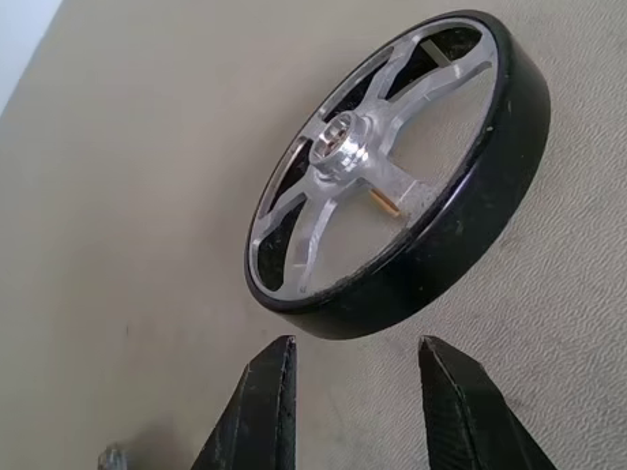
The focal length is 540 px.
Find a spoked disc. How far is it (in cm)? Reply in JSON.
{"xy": [443, 217], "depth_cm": 10.5}
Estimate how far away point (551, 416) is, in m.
0.104
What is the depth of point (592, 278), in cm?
10.6
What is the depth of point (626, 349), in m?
0.098
